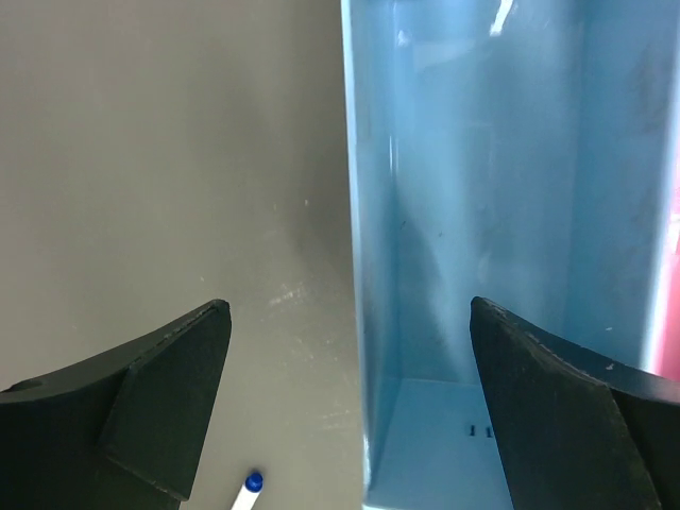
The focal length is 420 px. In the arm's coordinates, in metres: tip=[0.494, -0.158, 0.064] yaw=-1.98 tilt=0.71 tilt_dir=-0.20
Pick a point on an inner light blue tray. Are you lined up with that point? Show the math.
Inner light blue tray: at (511, 122)
Where the gripper would land if lowered vertically: (363, 284)
Error right in the image ≈ 0.057 m
Error up in the image ≈ 0.067 m
Image right, in the arm's axes = (cos(yaw), sin(yaw)) = (cos(-1.98), sin(-1.98)) = (-0.398, -0.917)
Image up, in the arm's axes = (-sin(yaw), cos(yaw)) = (0.917, -0.398)
Move = error right · image right + error up · image up = 0.057 · (-0.398, -0.917) + 0.067 · (0.917, -0.398) = (0.039, -0.079) m
New position = tip + move = (0.494, -0.158) + (0.039, -0.079) = (0.533, -0.237) m
Length of the move = √(0.039² + (-0.079)²) = 0.088 m
Lined up (within 0.02 m)? 0.088 ≥ 0.02, so no
